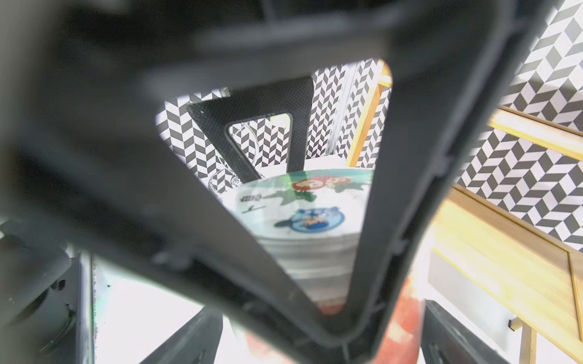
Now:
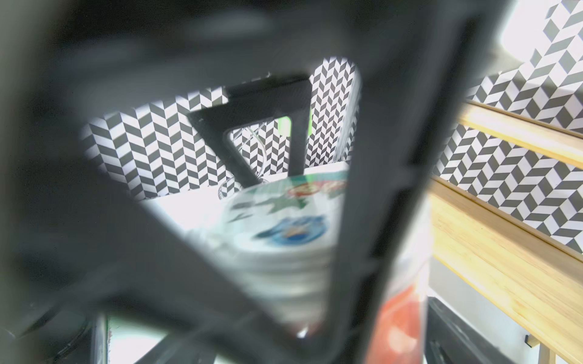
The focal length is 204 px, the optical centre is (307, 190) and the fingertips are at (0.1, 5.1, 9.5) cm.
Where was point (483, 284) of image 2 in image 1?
[474, 271]
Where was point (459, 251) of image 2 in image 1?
[450, 239]
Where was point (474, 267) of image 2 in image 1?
[465, 255]
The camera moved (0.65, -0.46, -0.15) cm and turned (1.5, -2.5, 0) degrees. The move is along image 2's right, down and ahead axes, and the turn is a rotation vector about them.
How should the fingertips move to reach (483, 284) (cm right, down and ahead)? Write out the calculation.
In image 1: (474, 271)
Lens distortion: small
Corrected for the turn = (474, 271) rotated by (-1.5, 2.5, 0) degrees = (491, 281)
Parallax in x = 491 - 483 = 8 px, too small to triangulate
Estimated depth ≈ 21.7 cm
Right of the camera ≈ 18.7 cm
Down from the camera ≈ 9.4 cm
From the fingertips = (right, down, depth) - fingertips = (18.7, 9.4, 21.7) - (0.1, 5.1, 9.5) = (18.6, 4.3, 12.2) cm
Between the fingers? no
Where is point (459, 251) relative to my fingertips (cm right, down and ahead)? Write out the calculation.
In image 1: (450, 239)
Lens distortion: small
Corrected for the turn = (450, 239) rotated by (-1.5, 2.5, 0) degrees = (465, 246)
Parallax in x = 465 - 459 = 6 px, too small to triangulate
Estimated depth ≈ 25.7 cm
Right of the camera ≈ 19.1 cm
Down from the camera ≈ 7.1 cm
From the fingertips = (right, down, depth) - fingertips = (19.1, 7.1, 25.7) - (0.1, 5.1, 9.5) = (19.0, 2.0, 16.2) cm
Between the fingers? no
